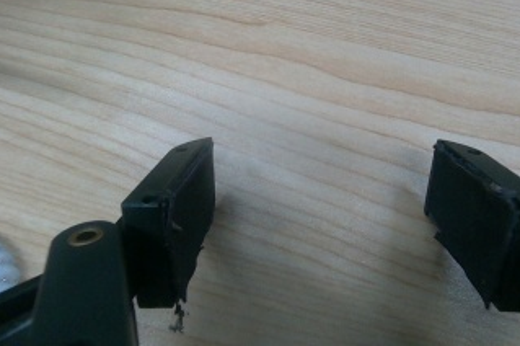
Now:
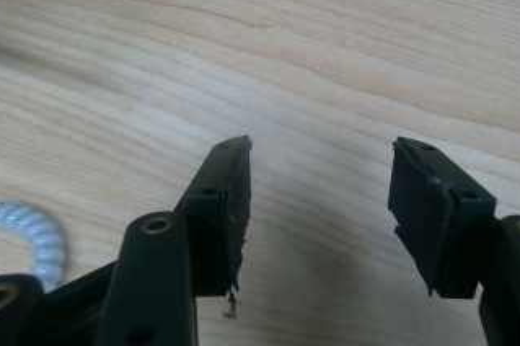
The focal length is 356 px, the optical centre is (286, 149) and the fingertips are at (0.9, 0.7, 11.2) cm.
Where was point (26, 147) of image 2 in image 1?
out of view
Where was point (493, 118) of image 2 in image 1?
out of view
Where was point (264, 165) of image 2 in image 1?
[261, 174]
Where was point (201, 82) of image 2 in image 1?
[189, 85]
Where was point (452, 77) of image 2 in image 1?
[477, 67]
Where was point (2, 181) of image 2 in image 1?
out of view
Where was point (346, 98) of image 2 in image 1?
[355, 95]
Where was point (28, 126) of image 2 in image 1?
out of view
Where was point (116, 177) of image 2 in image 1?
[88, 194]
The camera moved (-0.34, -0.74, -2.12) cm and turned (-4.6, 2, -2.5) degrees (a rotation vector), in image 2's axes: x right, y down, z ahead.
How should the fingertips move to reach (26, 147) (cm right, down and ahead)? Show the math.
Match in image 1: out of view, so can't triangulate
Depth by eye ≈ 13.1 cm
Right of the camera = (x − centre x) × depth ÷ focal length = (26 − 286) × 13.1 ÷ 356 = -9.6 cm
Down from the camera = (y − centre y) × depth ÷ focal length = (147 − 149) × 13.1 ÷ 356 = -0.1 cm
Offset = (right, down, depth) − fingertips = (-9.6, -0.1, 13.1) − (0.9, 0.7, 11.2) = (-10.5, -0.8, 1.9) cm
Would closing now pinch that exact spot? no
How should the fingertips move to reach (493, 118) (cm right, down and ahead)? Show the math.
Match in image 1: out of view, so can't triangulate
Depth by eye ≈ 14.8 cm
Right of the camera = (x − centre x) × depth ÷ focal length = (493 − 286) × 14.8 ÷ 356 = 8.6 cm
Down from the camera = (y − centre y) × depth ÷ focal length = (118 − 149) × 14.8 ÷ 356 = -1.3 cm
Offset = (right, down, depth) − fingertips = (8.6, -1.3, 14.8) − (0.9, 0.7, 11.2) = (7.7, -2.0, 3.6) cm
Would closing now pinch that exact spot? no
